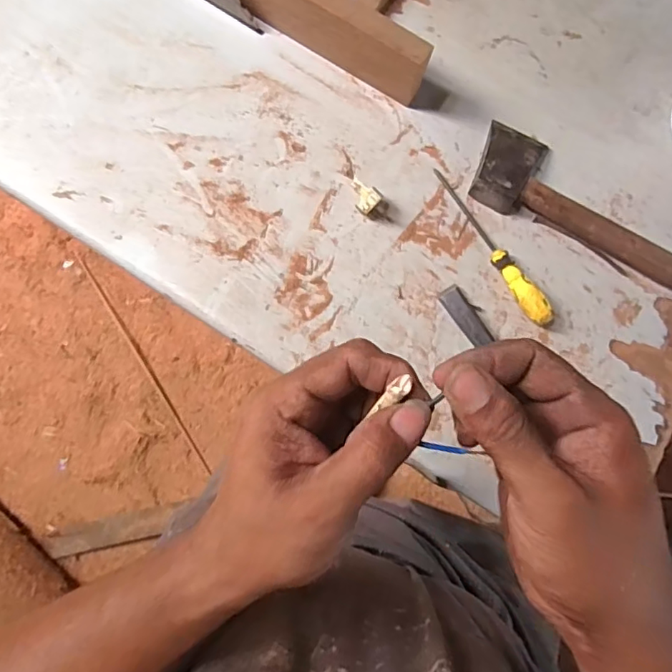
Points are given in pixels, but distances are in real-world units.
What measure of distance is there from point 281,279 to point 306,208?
0.089 m

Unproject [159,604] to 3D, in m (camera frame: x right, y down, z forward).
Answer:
(-0.083, 0.123, 0.272)

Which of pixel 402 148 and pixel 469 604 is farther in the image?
pixel 402 148

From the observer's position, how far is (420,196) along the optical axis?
615 millimetres

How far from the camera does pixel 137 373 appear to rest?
4.291 ft

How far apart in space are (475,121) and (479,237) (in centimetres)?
14.9

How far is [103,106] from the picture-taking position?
598 millimetres

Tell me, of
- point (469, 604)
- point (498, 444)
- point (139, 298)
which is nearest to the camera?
point (498, 444)

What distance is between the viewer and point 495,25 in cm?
63.5

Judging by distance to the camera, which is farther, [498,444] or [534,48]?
[534,48]

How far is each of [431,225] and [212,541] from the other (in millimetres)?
453

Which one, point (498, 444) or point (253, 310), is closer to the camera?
point (498, 444)

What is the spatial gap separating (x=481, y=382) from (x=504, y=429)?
0.021 meters

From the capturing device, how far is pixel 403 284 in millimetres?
606

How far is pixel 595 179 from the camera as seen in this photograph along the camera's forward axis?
62.6 cm

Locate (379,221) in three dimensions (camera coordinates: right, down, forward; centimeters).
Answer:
(5.2, -13.8, 61.2)

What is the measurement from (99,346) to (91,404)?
0.443ft

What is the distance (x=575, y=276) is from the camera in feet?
2.014

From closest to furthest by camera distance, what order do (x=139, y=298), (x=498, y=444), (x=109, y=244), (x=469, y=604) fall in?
(x=498, y=444), (x=469, y=604), (x=109, y=244), (x=139, y=298)

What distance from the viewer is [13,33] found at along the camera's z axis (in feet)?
1.932

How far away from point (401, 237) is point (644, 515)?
43.0cm

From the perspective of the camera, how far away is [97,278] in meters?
1.298

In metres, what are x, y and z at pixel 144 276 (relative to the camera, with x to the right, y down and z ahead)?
(-0.213, -0.071, 0.590)
